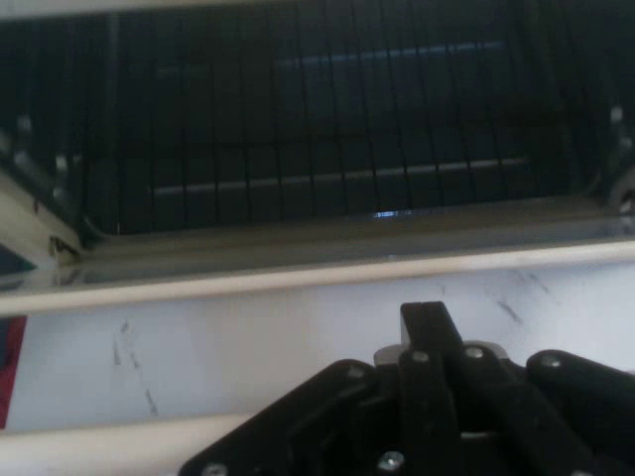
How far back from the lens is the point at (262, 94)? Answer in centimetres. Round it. 50 cm
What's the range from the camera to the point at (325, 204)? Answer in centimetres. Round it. 47 cm
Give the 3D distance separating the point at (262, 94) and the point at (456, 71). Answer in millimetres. 163 mm
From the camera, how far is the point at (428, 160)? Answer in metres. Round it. 0.48 m
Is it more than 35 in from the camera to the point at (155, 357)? no
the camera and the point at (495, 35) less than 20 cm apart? no
